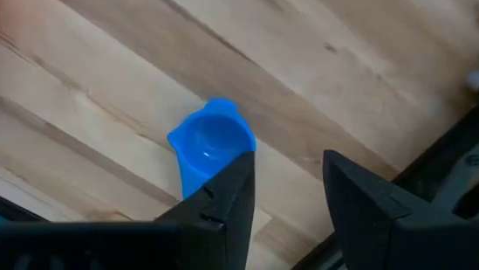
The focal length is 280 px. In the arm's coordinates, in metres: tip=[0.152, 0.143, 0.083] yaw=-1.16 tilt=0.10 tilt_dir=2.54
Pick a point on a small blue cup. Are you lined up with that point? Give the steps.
Small blue cup: pixel (212, 137)
Going straight down, the gripper lands at: (292, 85)
Offset right in the image: about -0.054 m
Offset up in the image: about -0.033 m
Image right, in the arm's axes = (cos(yaw), sin(yaw)) = (cos(-1.16), sin(-1.16)) = (0.399, -0.917)
Image up, in the arm's axes = (-sin(yaw), cos(yaw)) = (0.917, 0.399)
Move = offset right * image right + offset up * image up = -0.054 * (0.399, -0.917) + (-0.033) * (0.917, 0.399) = (-0.052, 0.036) m
Goal = tip + move = (0.152, 0.143) + (-0.052, 0.036) = (0.100, 0.179) m
Length of the move = sqrt((-0.052)^2 + 0.036^2) = 0.063 m
Lined up (within 0.02 m)? 0.063 >= 0.02, so no
